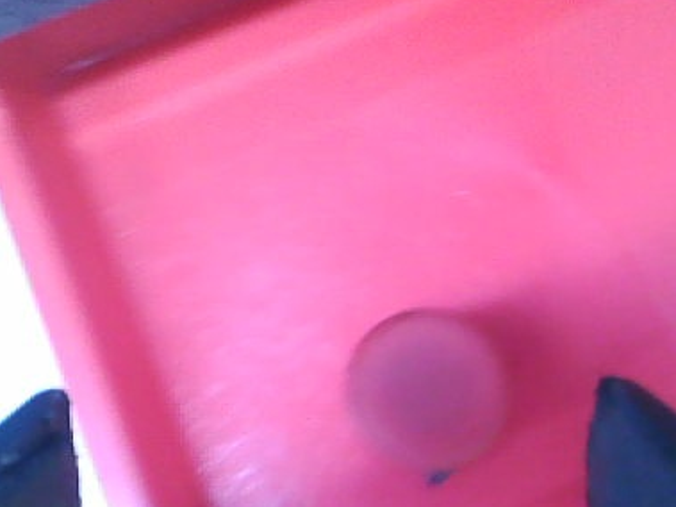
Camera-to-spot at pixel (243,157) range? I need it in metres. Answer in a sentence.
The spot at pixel (243,157) sits 0.303 meters from the camera.
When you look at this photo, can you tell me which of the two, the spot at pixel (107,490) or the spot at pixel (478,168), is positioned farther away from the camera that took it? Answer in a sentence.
Comparing the spot at pixel (478,168) and the spot at pixel (107,490), the more distant object is the spot at pixel (478,168).
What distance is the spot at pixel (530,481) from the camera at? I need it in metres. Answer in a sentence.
The spot at pixel (530,481) is at a depth of 0.273 meters.
